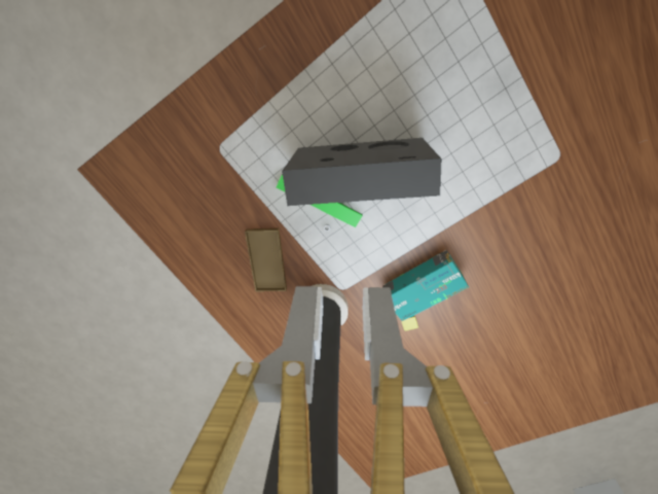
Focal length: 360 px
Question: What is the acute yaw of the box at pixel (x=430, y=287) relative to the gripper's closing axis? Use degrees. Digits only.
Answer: 36

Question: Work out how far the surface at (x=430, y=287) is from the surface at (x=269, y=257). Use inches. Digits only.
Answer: 11

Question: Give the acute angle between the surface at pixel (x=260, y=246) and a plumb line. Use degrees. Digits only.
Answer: 90

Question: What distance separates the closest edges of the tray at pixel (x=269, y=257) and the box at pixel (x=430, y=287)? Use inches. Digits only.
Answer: 7

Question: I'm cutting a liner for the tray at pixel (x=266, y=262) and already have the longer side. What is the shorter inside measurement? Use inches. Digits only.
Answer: 2

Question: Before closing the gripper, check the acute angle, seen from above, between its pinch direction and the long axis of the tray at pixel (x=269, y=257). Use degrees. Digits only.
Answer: 87

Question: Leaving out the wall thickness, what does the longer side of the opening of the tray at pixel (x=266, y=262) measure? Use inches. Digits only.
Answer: 4

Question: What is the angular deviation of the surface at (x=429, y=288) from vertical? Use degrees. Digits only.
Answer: 90

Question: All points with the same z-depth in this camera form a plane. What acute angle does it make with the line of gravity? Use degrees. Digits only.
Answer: 63

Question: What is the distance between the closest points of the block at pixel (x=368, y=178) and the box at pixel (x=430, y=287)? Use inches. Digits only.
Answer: 6

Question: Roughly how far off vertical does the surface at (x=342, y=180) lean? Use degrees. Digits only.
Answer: 90

